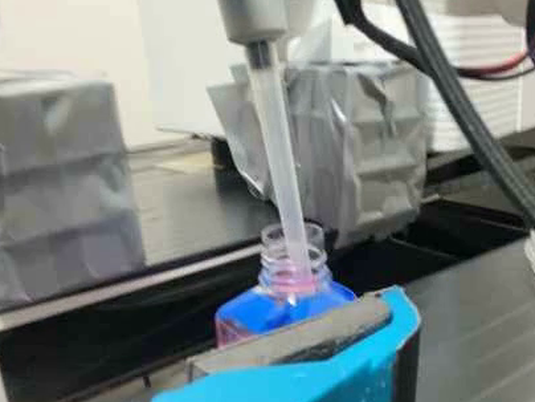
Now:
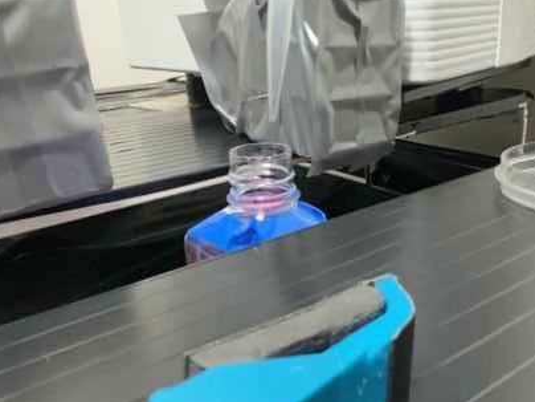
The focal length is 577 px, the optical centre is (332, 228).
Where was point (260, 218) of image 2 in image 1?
[292, 301]
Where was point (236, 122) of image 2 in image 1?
[262, 189]
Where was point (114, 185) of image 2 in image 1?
[147, 261]
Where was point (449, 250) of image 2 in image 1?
[485, 340]
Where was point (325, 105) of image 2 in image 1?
[352, 178]
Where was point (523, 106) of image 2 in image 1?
out of view
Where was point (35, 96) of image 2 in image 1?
[74, 181]
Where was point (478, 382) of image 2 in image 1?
out of view
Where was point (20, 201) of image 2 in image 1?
[56, 283]
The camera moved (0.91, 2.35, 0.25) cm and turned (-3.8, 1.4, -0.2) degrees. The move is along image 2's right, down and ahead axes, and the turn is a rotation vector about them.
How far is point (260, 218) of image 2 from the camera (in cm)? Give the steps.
Match in image 1: (292, 301)
Lens distortion: small
With the camera's turn undone = (292, 301) rotated by (3.8, -1.4, 0.2) degrees = (278, 262)
Disparity in y = 262 - 218 = 44 px
Pixels from centre = 262 - 228 = 34 px
Depth = (focal length × move down - pixels from centre × move ahead) / disparity = (577 × 2.35 - 34 × 0.25) / 44 = (1355.95 - 8.5) / 44 = 1347.45 / 44 = 30.6 cm
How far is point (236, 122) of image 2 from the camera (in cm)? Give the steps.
Match in image 1: (262, 189)
Lens distortion: small
With the camera's turn undone = (262, 189) rotated by (3.8, -1.4, 0.2) degrees = (247, 150)
Disparity in y = 150 - 122 = 28 px
Pixels from centre = 150 - 228 = -78 px
Depth = (focal length × move down - pixels from centre × move ahead) / disparity = (577 × 2.35 - (-78) × 0.25) / 28 = (1355.95 - (-19.5)) / 28 = 1375.45 / 28 = 49.1 cm
